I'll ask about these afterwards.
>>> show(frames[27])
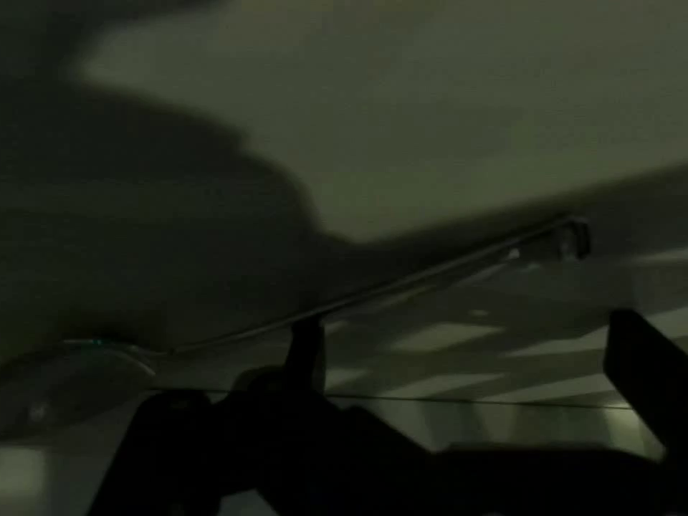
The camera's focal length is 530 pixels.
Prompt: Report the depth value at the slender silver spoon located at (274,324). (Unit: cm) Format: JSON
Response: {"answer_cm": 15.6}

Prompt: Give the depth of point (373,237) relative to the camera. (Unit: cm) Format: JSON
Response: {"answer_cm": 11.9}

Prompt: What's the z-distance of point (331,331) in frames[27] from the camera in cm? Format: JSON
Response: {"answer_cm": 16.3}

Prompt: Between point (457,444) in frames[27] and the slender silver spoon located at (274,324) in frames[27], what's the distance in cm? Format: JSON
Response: {"answer_cm": 10.9}

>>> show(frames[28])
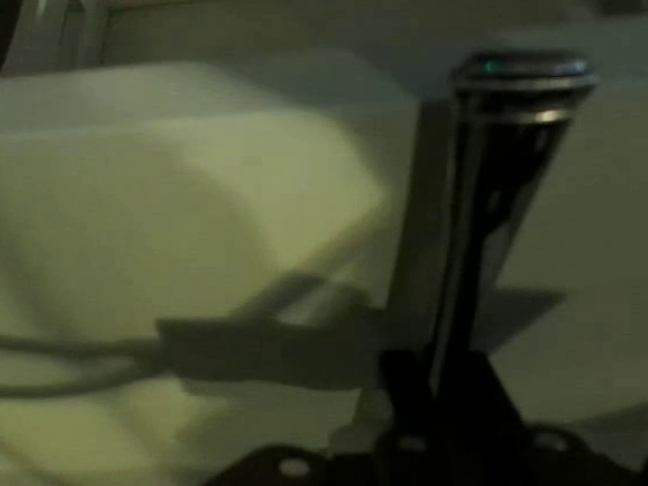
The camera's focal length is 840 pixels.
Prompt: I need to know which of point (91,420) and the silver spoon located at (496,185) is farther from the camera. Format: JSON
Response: {"answer": "point (91,420)"}

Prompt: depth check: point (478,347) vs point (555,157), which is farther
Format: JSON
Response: {"answer": "point (478,347)"}

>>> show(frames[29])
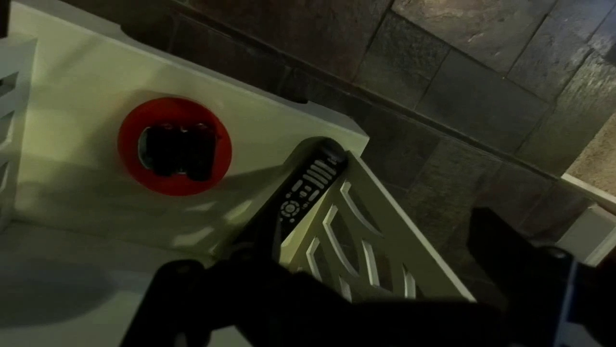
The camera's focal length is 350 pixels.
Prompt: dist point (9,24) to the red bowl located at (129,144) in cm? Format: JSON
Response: {"answer_cm": 14.7}

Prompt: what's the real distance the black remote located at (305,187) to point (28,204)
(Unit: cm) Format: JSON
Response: {"answer_cm": 33.7}

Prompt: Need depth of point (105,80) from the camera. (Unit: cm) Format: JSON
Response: {"answer_cm": 37.5}

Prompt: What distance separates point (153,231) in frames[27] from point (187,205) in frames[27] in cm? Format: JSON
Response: {"answer_cm": 1.4}

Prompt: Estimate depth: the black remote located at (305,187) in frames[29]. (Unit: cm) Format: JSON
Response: {"answer_cm": 47.6}

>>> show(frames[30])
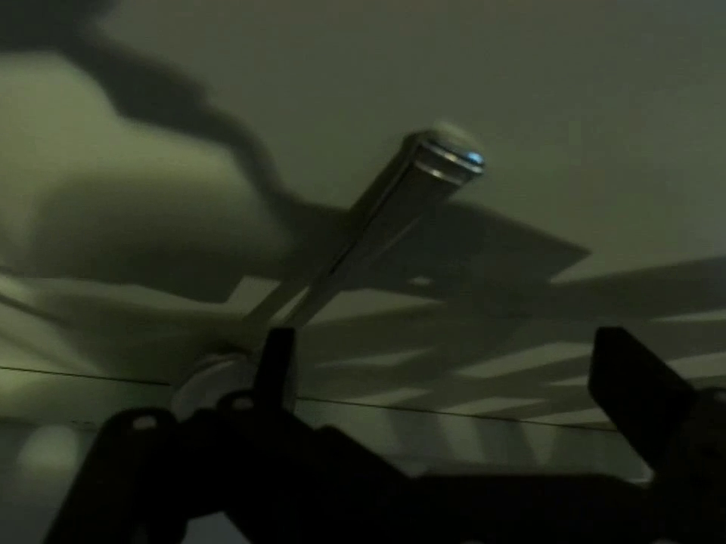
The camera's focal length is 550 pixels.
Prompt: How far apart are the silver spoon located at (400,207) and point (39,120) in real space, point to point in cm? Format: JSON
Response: {"answer_cm": 8.4}

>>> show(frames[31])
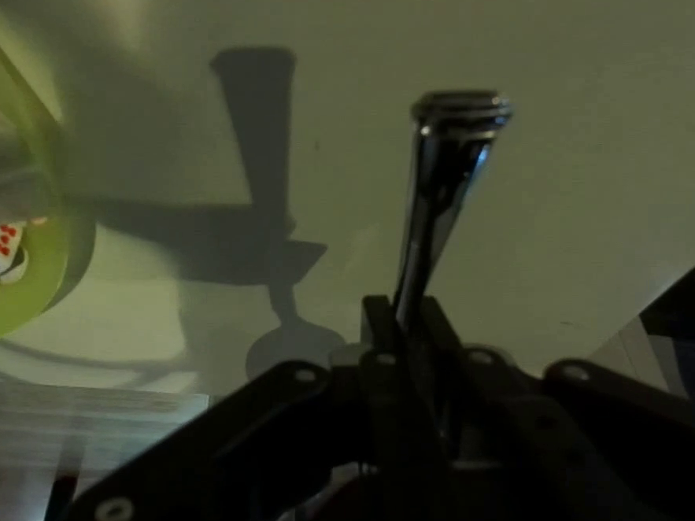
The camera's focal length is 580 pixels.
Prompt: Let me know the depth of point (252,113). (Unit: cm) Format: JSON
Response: {"answer_cm": 15.4}

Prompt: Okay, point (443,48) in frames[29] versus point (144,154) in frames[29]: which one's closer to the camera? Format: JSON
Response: {"answer": "point (144,154) in frames[29]"}

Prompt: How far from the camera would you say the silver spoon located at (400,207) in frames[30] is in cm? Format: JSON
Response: {"answer_cm": 13.8}

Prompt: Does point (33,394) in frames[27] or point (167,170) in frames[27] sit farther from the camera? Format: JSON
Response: {"answer": "point (33,394) in frames[27]"}

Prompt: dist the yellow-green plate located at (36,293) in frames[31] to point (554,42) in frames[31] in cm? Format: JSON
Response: {"answer_cm": 16.6}

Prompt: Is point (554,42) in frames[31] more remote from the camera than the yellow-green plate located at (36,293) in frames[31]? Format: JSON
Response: {"answer": false}

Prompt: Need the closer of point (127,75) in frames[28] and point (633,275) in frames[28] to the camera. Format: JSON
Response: {"answer": "point (127,75) in frames[28]"}

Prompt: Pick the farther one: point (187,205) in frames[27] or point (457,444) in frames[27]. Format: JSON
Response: {"answer": "point (457,444) in frames[27]"}

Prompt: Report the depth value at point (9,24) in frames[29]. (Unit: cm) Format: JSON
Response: {"answer_cm": 33.3}

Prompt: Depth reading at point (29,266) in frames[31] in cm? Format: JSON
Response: {"answer_cm": 17.5}

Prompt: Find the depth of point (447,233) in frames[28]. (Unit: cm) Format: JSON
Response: {"answer_cm": 13.2}

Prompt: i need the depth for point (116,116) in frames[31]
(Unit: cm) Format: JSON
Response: {"answer_cm": 15.1}

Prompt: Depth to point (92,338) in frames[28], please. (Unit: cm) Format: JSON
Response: {"answer_cm": 16.9}

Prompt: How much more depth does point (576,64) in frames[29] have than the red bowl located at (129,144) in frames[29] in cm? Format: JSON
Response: {"answer_cm": 32.0}

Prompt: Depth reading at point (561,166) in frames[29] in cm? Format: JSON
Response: {"answer_cm": 83.2}

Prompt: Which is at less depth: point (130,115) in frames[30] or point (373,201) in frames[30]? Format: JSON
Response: {"answer": "point (130,115) in frames[30]"}

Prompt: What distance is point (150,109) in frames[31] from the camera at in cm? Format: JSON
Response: {"answer_cm": 15.0}

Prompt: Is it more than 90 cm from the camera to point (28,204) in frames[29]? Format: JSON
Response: {"answer": false}

